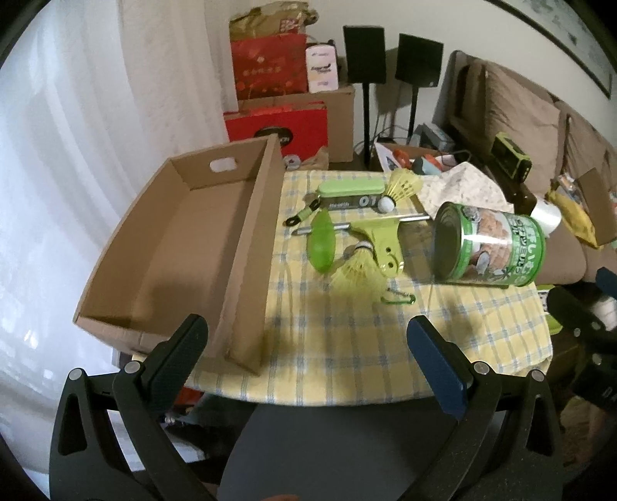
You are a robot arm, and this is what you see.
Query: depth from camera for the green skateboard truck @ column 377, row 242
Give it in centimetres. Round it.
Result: roughly 30 centimetres
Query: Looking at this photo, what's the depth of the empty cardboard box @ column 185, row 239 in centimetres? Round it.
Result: roughly 36 centimetres
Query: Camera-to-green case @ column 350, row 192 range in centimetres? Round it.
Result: roughly 35 centimetres
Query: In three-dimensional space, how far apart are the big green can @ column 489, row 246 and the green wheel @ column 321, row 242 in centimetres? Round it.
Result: roughly 21 centimetres
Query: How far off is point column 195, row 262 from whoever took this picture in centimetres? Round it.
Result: roughly 32 centimetres
